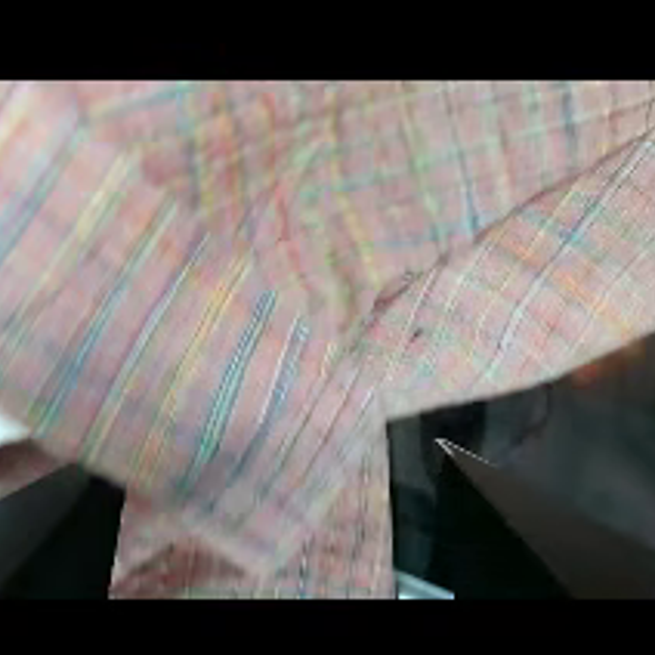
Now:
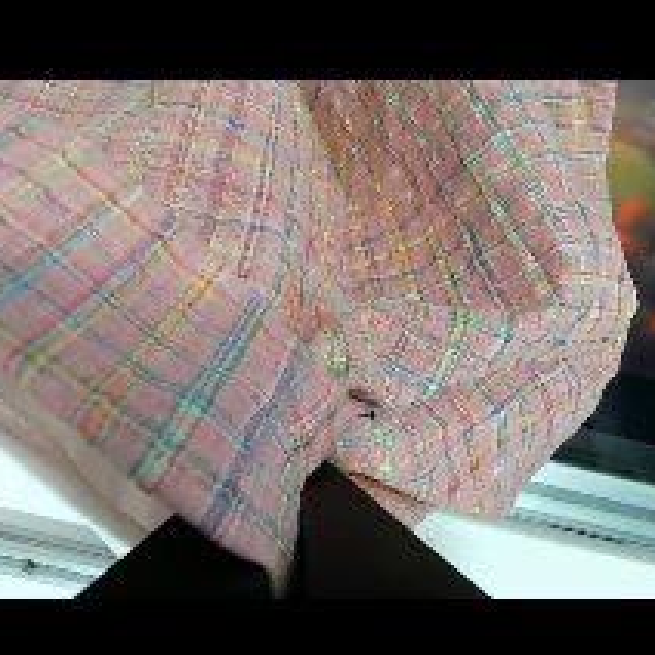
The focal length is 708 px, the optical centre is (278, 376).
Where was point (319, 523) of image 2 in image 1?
on the gripper
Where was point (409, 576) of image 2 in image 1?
on the gripper
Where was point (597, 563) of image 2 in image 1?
out of view
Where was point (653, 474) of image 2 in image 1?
out of view
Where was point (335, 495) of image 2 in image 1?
on the gripper
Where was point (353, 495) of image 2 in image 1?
on the gripper
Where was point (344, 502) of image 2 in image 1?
on the gripper
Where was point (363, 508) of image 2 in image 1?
on the gripper
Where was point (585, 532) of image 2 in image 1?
out of view
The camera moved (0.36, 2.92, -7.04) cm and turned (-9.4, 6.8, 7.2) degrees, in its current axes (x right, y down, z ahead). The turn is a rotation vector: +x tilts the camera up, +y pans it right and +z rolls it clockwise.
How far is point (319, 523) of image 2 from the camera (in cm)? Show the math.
Same point in image 1: it moves with the camera, so can't triangulate
Depth by eye ≈ 11.6 cm
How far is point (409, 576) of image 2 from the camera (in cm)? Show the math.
Same point in image 1: it moves with the camera, so can't triangulate
Depth by eye ≈ 9.7 cm
